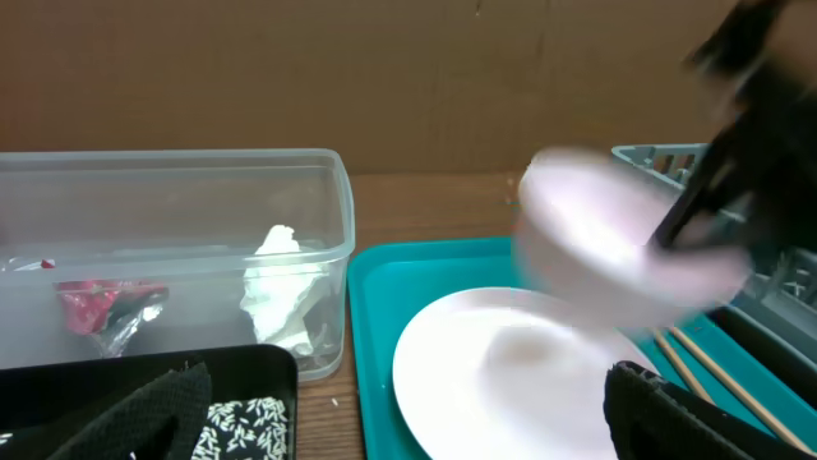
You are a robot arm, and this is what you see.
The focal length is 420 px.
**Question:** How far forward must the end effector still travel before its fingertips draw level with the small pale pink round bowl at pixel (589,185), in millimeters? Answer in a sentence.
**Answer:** Measured along the approach axis, the fingertips are short of the small pale pink round bowl at pixel (589,185) by 194 mm.

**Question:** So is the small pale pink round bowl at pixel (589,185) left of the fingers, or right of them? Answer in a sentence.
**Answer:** To center on the small pale pink round bowl at pixel (589,185), the arm must translate right.

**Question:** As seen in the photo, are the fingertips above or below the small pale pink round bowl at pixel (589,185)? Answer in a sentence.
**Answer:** The fingertips appear below the small pale pink round bowl at pixel (589,185) in the photo.

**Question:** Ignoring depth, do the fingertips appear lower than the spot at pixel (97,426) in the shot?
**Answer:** No.

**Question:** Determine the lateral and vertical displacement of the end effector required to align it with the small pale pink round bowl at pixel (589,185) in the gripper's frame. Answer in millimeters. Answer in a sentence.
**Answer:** The in-plane displacement from the gripper axis to the small pale pink round bowl at pixel (589,185) amounts to 121 mm right and 23 mm down.

